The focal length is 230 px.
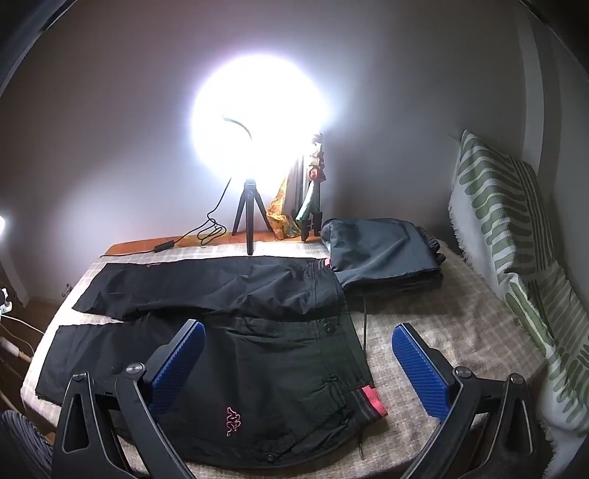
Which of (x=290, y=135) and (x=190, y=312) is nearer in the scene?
(x=190, y=312)

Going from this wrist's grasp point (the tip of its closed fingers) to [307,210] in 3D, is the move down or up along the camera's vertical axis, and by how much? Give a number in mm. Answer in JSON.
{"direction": "up", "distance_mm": 139}

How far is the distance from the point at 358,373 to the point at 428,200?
63.1 cm

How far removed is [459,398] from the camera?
4.8cm

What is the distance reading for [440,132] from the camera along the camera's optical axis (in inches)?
21.18

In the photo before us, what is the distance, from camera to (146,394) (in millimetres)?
53

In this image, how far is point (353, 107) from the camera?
1.641ft

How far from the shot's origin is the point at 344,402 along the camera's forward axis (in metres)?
0.241

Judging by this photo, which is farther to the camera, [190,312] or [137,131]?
[137,131]

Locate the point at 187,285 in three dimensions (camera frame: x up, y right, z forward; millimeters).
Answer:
(-65, -220, 420)

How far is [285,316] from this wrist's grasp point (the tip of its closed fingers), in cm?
24.2

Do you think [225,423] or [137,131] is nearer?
[225,423]

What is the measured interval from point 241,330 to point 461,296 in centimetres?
47.5

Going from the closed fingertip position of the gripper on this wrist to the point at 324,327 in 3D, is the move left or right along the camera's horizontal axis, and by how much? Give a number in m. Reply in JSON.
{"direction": "right", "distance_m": 0.046}

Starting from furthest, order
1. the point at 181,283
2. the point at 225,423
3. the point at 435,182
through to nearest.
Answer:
1. the point at 435,182
2. the point at 181,283
3. the point at 225,423

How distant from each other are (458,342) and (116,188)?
94.6 cm

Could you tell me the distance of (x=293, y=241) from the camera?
598 millimetres

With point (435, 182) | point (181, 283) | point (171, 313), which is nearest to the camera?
point (171, 313)

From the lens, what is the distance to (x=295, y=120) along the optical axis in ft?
1.476

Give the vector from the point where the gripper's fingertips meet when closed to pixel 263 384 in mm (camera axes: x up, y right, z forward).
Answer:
(-139, -45, 135)

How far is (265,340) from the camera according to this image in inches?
12.72

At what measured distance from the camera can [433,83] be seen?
448 mm

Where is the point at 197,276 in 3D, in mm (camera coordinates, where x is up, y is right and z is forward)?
(-49, -209, 448)

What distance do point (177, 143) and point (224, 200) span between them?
0.207 meters

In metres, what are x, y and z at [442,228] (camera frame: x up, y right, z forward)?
(0.093, 0.548, 0.717)

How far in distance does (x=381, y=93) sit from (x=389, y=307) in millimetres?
554

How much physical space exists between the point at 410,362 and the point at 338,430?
20.4 centimetres
